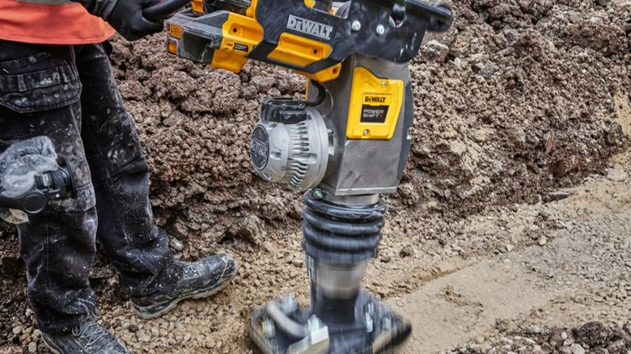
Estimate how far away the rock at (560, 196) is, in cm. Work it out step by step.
Edge pixels: (549, 197), (573, 192)
True size ≈ 14.2 cm
Size in pixels = √((573 - 549)² + (197 - 192)²) = 25 px
Focal length ≈ 600 px
Distance from the camera = focal length · true size / size in pixels = 600 · 14.2 / 25 = 340.8 cm
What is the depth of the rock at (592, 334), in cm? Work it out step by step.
Edge pixels: (571, 333), (612, 333)
True size ≈ 15.5 cm
Size in pixels = 612 - 571 = 41 px
Distance from the camera = focal length · true size / size in pixels = 600 · 15.5 / 41 = 226.8 cm
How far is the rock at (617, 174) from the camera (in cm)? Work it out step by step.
Edge pixels: (606, 173), (628, 176)
True size ≈ 14.2 cm
Size in pixels = √((628 - 606)² + (176 - 173)²) = 22 px
Distance from the camera = focal length · true size / size in pixels = 600 · 14.2 / 22 = 387.3 cm
